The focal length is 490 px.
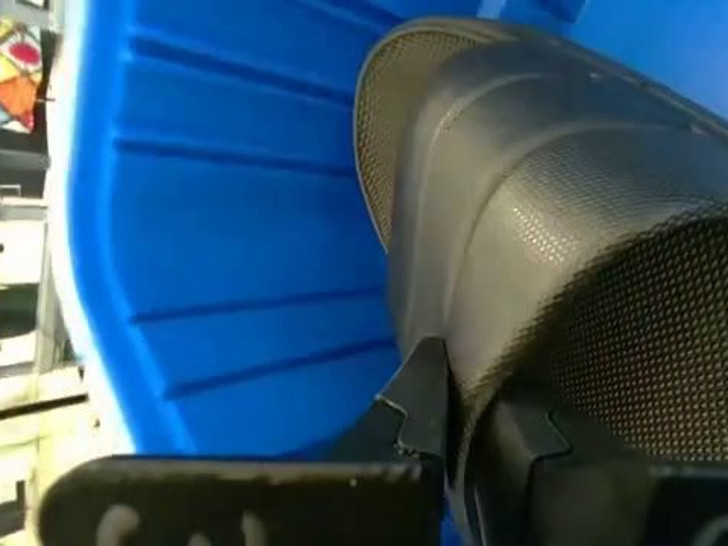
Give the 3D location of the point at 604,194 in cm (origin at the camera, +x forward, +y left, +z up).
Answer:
(7.8, -4.0, 1.3)

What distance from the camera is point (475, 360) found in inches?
3.32

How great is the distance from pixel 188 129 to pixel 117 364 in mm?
73

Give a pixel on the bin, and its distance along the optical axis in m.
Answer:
[208, 258], 0.168 m

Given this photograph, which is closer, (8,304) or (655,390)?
(655,390)

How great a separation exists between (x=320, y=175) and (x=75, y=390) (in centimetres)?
450.6

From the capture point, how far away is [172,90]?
14.9 cm

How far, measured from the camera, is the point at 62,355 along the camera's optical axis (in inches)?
121.59

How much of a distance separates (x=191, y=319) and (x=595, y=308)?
118mm

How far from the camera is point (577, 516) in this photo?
0.152 feet

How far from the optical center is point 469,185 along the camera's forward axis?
0.100 m

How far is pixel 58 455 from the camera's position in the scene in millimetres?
4462

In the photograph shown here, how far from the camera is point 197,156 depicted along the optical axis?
163mm

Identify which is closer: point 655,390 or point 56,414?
point 655,390

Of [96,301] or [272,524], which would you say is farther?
[96,301]

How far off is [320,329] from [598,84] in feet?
0.384

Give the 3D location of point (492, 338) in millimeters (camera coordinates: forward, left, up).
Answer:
(82, -22, -11)

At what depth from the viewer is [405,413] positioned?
0.229 ft
